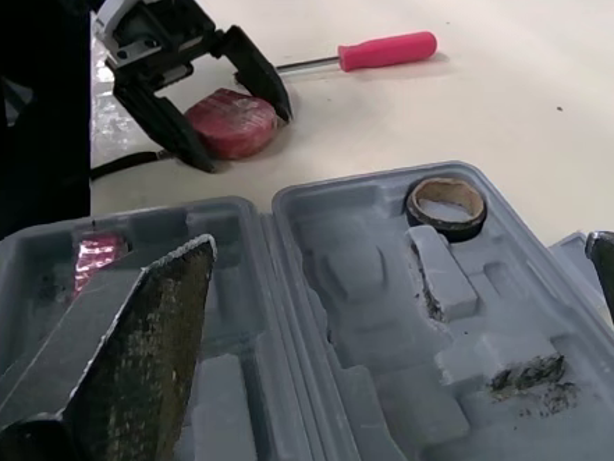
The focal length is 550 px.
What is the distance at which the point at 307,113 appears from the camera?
1.305 feet

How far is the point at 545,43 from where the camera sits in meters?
0.492

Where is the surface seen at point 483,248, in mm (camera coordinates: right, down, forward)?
(87, 9, 264)

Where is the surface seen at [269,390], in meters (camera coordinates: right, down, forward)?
(-0.014, 0.060, 0.206)

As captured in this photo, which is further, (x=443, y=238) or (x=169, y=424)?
(x=443, y=238)

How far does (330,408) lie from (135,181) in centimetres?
20.5

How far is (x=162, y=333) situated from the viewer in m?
0.077

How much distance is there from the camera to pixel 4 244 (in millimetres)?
267

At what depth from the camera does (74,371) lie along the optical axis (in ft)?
0.197

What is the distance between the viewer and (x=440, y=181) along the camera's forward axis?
0.941 feet

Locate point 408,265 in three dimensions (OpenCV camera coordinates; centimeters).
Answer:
(4.9, 1.7, 26.2)

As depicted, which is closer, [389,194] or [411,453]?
[411,453]

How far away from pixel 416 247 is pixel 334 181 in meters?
0.060

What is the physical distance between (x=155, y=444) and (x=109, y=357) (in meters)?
0.017

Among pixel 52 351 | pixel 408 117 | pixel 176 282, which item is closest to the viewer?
pixel 52 351

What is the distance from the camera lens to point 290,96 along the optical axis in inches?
16.37

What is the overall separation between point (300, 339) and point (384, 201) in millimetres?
101

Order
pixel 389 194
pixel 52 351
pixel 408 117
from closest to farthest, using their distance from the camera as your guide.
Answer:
pixel 52 351 < pixel 389 194 < pixel 408 117

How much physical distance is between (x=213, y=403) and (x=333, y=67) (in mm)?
324

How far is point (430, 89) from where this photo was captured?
0.423 meters

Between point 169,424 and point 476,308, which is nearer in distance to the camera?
point 169,424

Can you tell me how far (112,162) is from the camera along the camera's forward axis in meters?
0.348

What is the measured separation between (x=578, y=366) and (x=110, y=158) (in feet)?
0.967
